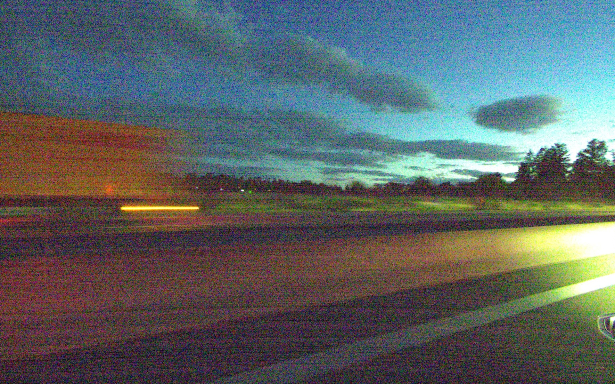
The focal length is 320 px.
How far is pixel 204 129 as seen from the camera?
14490 mm

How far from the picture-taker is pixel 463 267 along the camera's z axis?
5664 mm

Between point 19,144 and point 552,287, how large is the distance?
16041 mm

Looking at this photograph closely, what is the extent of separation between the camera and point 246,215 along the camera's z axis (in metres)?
19.4

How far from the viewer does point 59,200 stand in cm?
1242

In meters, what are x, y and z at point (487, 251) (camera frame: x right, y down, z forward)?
(3.52, 1.09, 6.25)

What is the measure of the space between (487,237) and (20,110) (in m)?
15.3

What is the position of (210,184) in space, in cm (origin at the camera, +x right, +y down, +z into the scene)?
(-462, -44, 1471)

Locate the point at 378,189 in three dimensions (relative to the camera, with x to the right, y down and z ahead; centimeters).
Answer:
(944, -66, 4331)

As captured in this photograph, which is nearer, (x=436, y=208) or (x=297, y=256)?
(x=297, y=256)

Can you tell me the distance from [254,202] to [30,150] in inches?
628

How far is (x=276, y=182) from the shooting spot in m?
37.8

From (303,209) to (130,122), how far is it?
1502cm

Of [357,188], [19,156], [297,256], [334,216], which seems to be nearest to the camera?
[297,256]

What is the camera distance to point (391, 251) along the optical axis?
499cm

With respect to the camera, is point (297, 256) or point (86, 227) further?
point (86, 227)

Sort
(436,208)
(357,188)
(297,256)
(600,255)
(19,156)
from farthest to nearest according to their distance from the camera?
1. (357,188)
2. (436,208)
3. (19,156)
4. (600,255)
5. (297,256)

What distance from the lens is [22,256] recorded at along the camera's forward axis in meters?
4.37

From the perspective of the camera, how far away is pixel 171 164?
1383 centimetres

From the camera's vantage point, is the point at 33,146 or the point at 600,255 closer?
the point at 600,255

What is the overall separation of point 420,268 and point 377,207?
24.7 meters

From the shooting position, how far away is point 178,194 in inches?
555

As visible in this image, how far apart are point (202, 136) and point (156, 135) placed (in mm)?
1900
